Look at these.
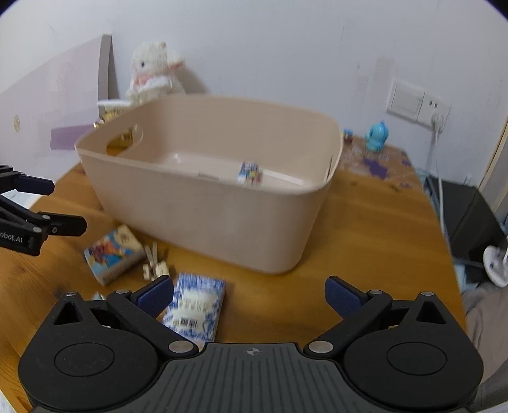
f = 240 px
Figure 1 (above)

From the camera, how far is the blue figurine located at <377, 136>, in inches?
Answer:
17.8 inches.
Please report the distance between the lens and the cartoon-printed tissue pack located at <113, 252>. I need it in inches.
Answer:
8.9 inches.
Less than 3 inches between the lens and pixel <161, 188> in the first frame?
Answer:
No.
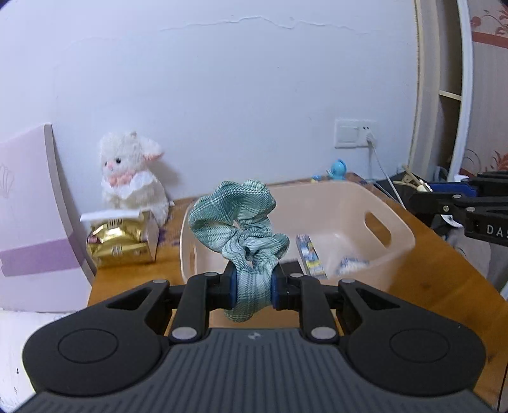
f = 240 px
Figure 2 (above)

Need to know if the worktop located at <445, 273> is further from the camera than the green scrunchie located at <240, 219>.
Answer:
Yes.
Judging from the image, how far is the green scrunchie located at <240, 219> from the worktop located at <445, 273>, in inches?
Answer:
17.0 inches.
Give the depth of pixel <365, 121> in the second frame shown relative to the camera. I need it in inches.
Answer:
26.3 inches.
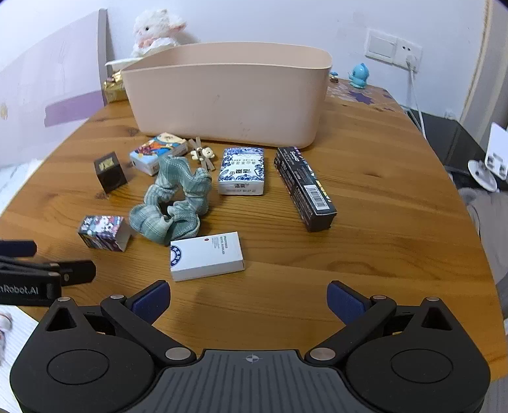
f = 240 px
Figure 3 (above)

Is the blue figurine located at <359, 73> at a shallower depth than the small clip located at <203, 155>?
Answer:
No.
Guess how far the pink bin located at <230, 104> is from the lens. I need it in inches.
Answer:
10.8 inches.
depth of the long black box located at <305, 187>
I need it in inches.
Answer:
9.2 inches.
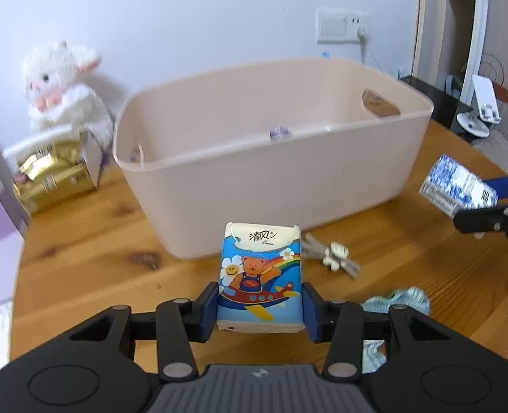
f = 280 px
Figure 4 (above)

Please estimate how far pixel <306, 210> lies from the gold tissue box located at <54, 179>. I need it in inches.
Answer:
13.4 inches.
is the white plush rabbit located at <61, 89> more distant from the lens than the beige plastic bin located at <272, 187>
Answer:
Yes.
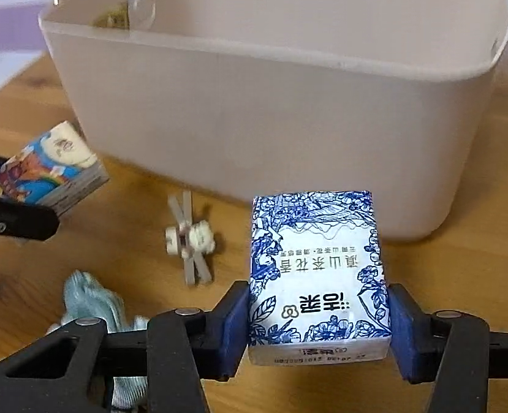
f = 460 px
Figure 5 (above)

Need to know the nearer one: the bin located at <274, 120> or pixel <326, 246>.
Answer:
Pixel <326, 246>.
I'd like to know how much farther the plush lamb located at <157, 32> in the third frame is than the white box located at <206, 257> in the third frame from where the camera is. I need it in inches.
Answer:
11.5 inches.
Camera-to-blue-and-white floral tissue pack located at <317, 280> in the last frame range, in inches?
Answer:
5.4 inches.
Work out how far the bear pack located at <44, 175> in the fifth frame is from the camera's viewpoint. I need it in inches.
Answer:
9.0 inches.
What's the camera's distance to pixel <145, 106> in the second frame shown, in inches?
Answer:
19.0 inches.
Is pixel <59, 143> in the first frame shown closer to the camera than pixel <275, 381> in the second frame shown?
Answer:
No.
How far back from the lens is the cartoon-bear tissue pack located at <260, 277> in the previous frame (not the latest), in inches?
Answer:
5.4 inches.
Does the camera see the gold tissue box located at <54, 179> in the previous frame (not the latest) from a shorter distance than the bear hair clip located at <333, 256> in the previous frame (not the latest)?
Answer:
No.
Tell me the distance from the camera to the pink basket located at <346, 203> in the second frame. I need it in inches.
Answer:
16.4 inches.
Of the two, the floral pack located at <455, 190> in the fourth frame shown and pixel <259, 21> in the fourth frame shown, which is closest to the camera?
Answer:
The floral pack located at <455, 190> in the fourth frame shown.
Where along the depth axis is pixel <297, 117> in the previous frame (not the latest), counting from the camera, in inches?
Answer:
15.5 inches.
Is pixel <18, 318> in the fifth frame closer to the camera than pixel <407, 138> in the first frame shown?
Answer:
Yes.
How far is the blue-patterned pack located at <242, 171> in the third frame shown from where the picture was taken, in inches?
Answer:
9.9 inches.
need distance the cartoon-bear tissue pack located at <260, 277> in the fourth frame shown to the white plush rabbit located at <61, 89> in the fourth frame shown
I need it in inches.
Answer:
17.7 inches.
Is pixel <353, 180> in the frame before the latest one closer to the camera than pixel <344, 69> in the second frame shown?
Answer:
Yes.
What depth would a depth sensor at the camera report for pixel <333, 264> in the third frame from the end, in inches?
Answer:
8.0 inches.
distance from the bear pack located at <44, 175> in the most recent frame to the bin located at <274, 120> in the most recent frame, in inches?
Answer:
5.0 inches.
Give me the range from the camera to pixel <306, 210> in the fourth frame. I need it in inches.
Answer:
9.5 inches.
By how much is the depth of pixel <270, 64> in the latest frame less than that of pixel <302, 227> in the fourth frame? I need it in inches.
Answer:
2.8 inches.
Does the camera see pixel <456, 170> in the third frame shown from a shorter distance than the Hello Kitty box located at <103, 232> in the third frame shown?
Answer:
No.
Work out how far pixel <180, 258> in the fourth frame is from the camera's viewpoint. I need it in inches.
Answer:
9.8 inches.
